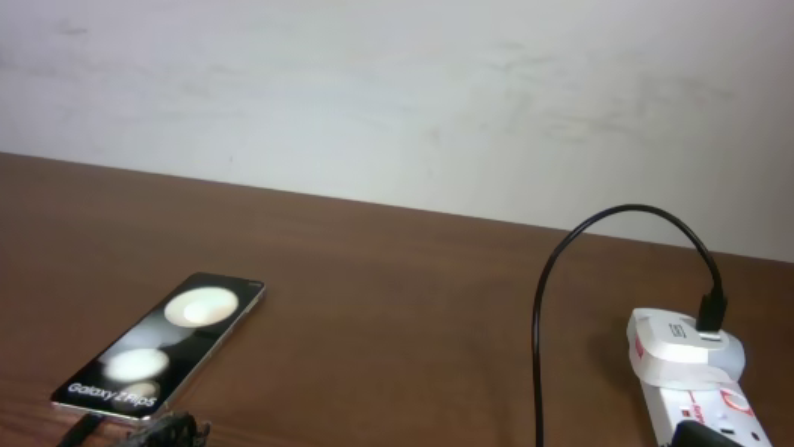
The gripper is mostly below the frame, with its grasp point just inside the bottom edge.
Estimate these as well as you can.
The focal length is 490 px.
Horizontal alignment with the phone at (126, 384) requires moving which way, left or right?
With the gripper as reference, the phone sits to the left.
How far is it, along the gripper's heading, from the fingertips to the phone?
Only counting the approach direction, the phone is forward of the fingertip plane by 7.3 inches.
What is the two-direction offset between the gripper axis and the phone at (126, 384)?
The sideways and vertical offset from the gripper's axis to the phone at (126, 384) is 8.2 inches to the left and 5.4 inches down.
